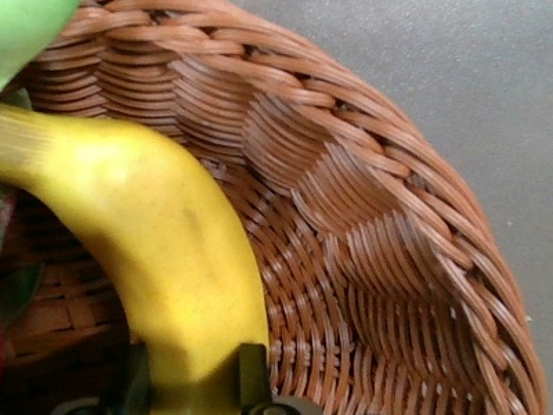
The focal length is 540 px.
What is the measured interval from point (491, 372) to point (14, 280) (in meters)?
0.143

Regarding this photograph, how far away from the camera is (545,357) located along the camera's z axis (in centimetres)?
21.1

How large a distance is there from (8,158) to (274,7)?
106 mm

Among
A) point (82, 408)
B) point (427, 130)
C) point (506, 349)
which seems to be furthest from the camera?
point (427, 130)

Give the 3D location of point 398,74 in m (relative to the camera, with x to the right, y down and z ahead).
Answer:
(0.042, -0.047, 0.188)

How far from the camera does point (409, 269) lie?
0.485 ft

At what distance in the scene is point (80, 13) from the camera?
0.367ft

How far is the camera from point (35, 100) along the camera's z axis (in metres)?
0.137

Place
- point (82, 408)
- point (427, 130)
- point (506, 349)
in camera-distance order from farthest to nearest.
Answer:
point (427, 130) → point (506, 349) → point (82, 408)

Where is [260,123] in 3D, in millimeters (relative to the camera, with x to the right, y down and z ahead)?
(-4, -22, 137)

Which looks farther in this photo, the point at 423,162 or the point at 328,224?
the point at 328,224

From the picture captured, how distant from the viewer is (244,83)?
0.121 m

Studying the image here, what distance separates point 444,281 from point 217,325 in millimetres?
59

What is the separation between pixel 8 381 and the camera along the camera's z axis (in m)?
0.177

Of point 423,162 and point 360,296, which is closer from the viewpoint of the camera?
point 423,162

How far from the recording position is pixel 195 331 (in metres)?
0.139

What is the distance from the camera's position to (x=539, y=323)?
0.686 feet

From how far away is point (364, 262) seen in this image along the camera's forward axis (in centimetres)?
16.8

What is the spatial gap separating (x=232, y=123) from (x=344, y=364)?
10.0 centimetres

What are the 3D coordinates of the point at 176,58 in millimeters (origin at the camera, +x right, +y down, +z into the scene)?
(-23, -35, 121)

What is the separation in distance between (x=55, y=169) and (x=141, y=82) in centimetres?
3.1

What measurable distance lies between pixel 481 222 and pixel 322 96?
4.9cm

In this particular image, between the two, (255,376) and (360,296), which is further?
(360,296)
